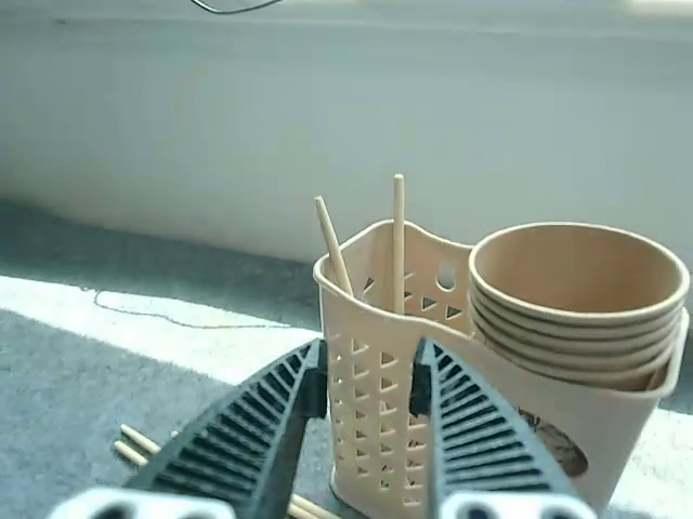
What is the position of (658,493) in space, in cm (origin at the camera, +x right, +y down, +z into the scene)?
(18.3, 14.4, 29.8)

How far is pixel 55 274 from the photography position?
0.514 meters

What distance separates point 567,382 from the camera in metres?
0.166

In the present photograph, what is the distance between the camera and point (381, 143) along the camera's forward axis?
17.68 inches

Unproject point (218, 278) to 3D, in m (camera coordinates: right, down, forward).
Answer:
(-0.148, 0.020, 0.510)

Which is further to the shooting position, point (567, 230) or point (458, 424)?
point (567, 230)

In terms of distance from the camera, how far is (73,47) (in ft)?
1.633

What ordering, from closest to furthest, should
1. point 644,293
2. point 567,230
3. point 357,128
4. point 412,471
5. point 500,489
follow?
point 500,489, point 644,293, point 567,230, point 412,471, point 357,128

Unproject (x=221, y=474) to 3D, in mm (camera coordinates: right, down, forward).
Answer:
(-24, 37, 84)

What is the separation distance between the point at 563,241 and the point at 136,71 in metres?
0.453

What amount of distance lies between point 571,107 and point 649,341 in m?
0.277

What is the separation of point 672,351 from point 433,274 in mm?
127

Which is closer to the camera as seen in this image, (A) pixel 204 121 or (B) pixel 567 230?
(B) pixel 567 230

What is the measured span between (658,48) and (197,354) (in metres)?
0.419

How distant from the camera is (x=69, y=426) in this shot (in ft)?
1.120

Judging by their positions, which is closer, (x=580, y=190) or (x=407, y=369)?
(x=407, y=369)

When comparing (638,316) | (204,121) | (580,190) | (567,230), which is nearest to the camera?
(638,316)

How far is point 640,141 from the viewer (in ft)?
1.241

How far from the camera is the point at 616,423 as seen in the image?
16.3 centimetres

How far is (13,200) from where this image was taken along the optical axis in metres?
0.650

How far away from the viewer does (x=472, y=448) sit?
89mm

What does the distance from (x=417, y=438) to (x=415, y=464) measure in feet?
0.069

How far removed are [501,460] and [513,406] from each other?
109 mm
